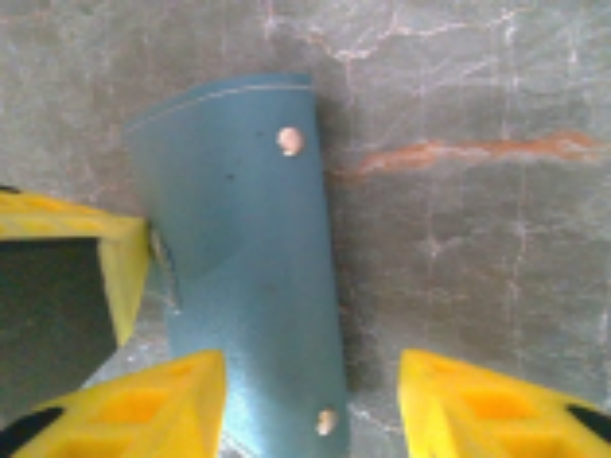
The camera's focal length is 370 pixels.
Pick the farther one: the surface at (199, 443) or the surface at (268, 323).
Of the surface at (199, 443) and the surface at (268, 323), the camera is farther from the surface at (268, 323).
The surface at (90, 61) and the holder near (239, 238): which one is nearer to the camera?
For the surface at (90, 61) versus the holder near (239, 238), closer to the camera is the holder near (239, 238).
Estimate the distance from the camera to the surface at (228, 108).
From where the picture was taken, the surface at (228, 108) is about 0.087 m away.
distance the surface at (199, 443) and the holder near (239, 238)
The distance from the surface at (199, 443) to the holder near (239, 238) is 0.045 m.
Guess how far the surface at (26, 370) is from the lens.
The distance from the camera to the surface at (26, 370) comes out to 0.086 m.
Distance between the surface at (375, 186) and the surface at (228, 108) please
In the real scene, the surface at (375, 186) and the surface at (228, 108) are separated by 0.044 m, point to point.
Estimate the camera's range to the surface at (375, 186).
Seen from the camera, the surface at (375, 186) lies at a depth of 0.104 m.
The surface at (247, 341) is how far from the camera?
The z-distance from the camera to the surface at (247, 341) is 0.098 m.
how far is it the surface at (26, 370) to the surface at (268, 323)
The estimated distance from the surface at (268, 323) to the surface at (26, 370) is 0.057 m.
